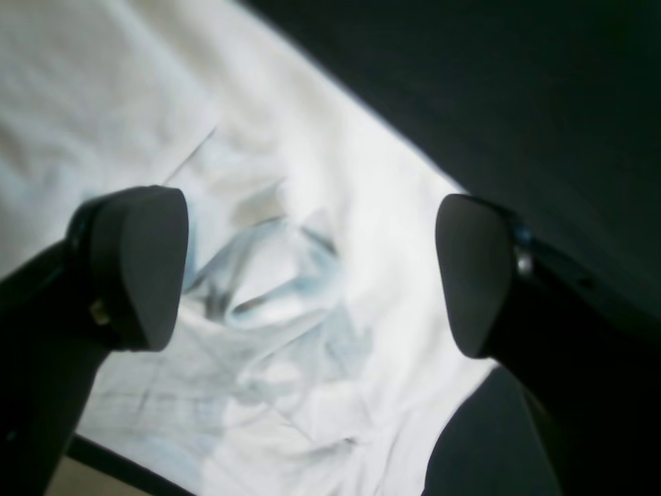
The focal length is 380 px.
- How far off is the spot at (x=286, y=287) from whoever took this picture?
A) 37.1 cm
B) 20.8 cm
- B
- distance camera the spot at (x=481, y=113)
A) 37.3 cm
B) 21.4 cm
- B
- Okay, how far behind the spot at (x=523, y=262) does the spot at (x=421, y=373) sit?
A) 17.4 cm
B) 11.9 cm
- A
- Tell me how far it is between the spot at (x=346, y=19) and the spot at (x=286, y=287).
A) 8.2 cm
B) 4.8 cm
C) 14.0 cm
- C
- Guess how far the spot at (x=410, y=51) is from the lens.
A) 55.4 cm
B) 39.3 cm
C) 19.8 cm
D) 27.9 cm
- C
